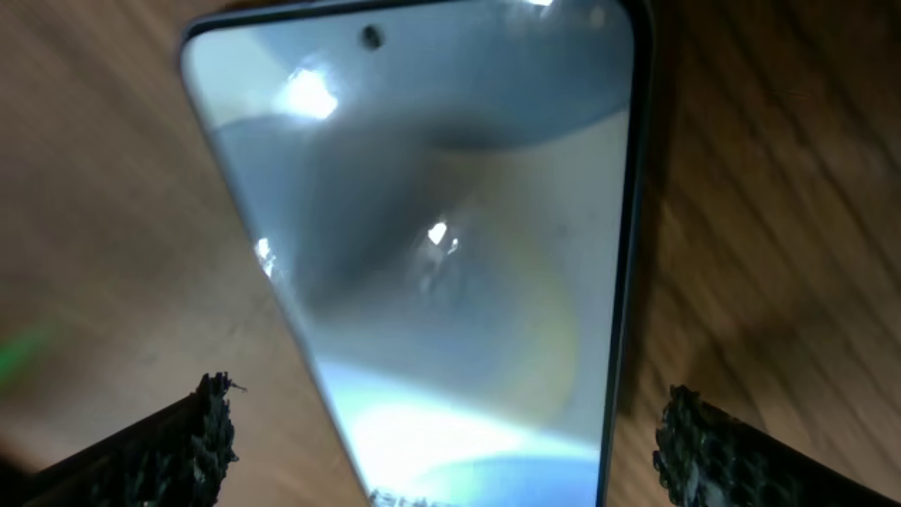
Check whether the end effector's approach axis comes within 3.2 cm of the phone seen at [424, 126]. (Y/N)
N
